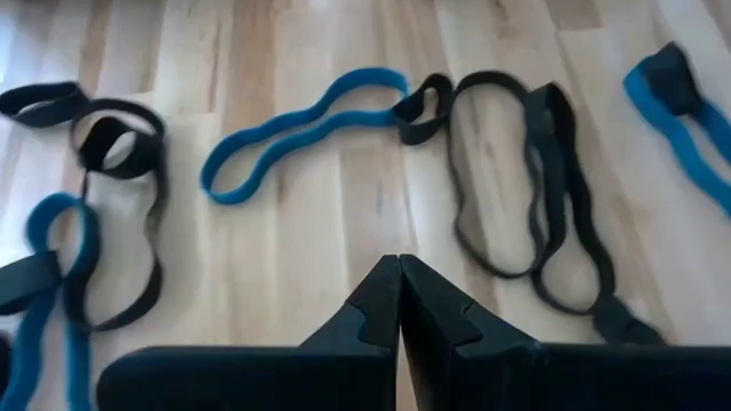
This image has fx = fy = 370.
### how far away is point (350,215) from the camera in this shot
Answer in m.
0.239

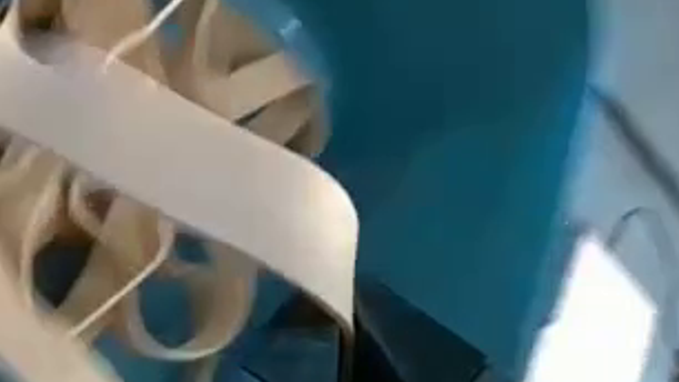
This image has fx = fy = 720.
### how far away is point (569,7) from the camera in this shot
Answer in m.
0.251

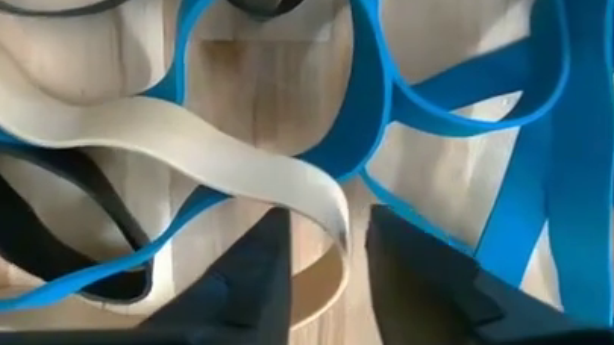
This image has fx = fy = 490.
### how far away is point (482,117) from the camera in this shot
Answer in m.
0.145

